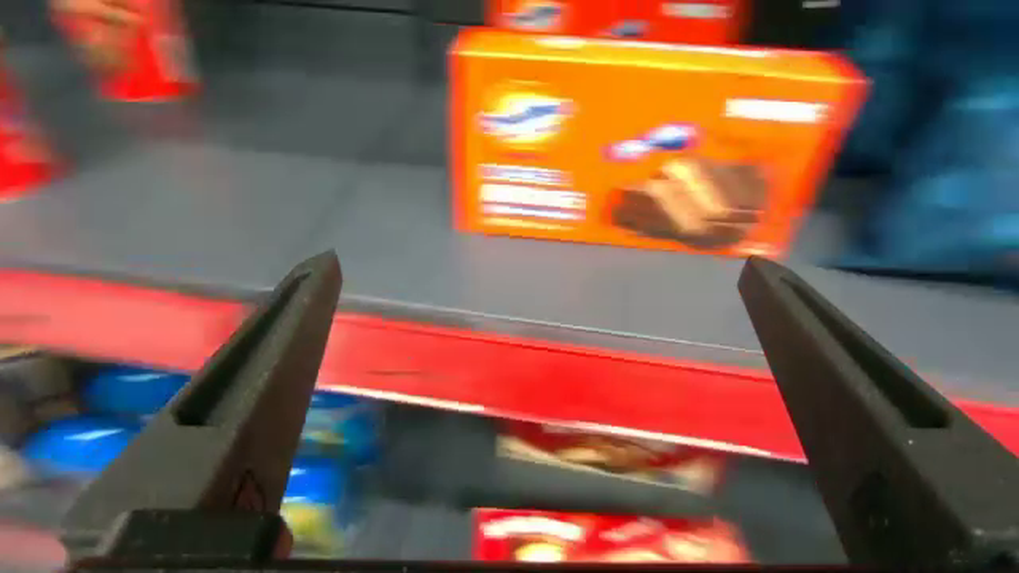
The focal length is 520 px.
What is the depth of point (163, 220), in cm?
30.4
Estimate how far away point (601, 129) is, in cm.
25.8
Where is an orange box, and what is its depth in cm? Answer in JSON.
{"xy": [634, 144], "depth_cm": 26.0}
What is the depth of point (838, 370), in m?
0.09
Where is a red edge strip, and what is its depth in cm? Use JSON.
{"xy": [702, 405], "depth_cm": 24.5}
